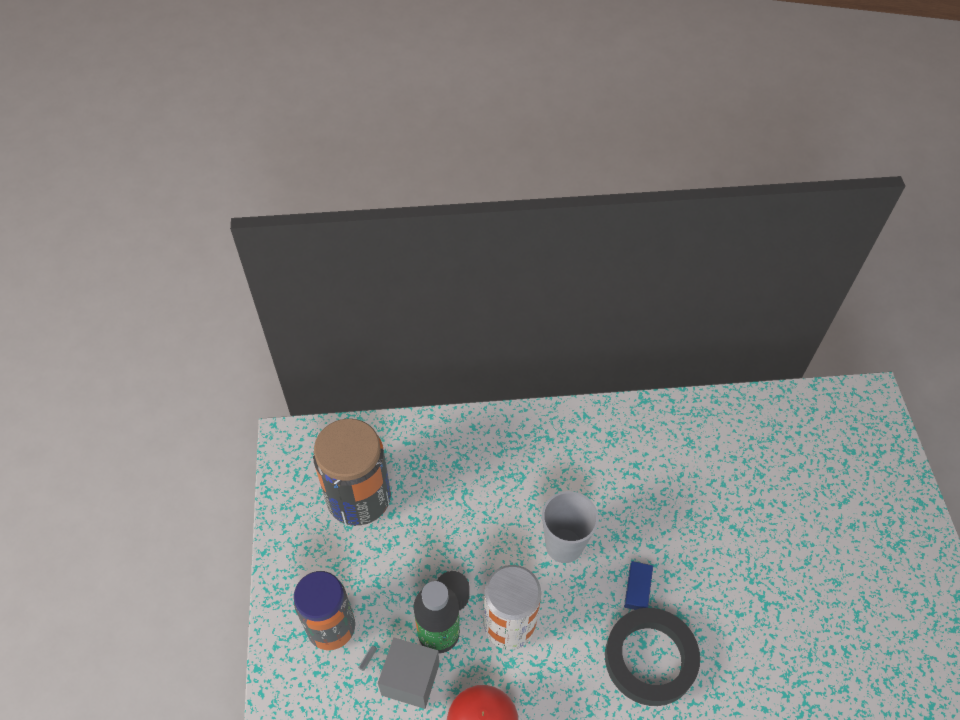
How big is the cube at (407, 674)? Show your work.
Real span ≈ 6.7 cm
Edges: (400, 700), (417, 644)
Apparent span = √((417 - 400)² + (700 - 644)²) = 59 px
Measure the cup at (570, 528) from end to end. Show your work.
Real span ≈ 9.3 cm
Edges: (570, 491), (570, 562)
Apparent span = 562 - 491 = 71 px
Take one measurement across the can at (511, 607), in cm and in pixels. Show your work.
Real span ≈ 6.2 cm
Edges: (484, 607), (538, 607)
Apparent span = 538 - 484 = 54 px
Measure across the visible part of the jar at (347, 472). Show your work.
Real span ≈ 8.3 cm
Edges: (319, 478), (385, 465)
Apparent span = √((385 - 319)² + (478 - 465)²) = 67 px
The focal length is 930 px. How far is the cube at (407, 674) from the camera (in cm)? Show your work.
Depth = focal length × real span / apparent span = 930 × 6.7 / 59 = 105.6 cm
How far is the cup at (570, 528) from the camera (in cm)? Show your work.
Depth = focal length × real span / apparent span = 930 × 9.3 / 71 = 121.8 cm
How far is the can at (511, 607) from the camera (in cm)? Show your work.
Depth = focal length × real span / apparent span = 930 × 6.2 / 54 = 106.8 cm
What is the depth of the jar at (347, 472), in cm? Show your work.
Depth = focal length × real span / apparent span = 930 × 8.3 / 67 = 115.2 cm
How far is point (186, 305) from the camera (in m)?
2.231
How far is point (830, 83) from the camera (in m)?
2.688
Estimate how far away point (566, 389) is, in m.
1.726
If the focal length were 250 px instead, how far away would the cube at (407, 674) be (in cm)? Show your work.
Depth = focal length × real span / apparent span = 250 × 6.7 / 59 = 28.4 cm
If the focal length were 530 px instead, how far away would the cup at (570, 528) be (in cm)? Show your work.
Depth = focal length × real span / apparent span = 530 × 9.3 / 71 = 69.4 cm
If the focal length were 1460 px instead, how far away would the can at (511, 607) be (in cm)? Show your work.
Depth = focal length × real span / apparent span = 1460 × 6.2 / 54 = 167.6 cm
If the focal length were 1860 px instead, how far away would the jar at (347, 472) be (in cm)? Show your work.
Depth = focal length × real span / apparent span = 1860 × 8.3 / 67 = 230.4 cm
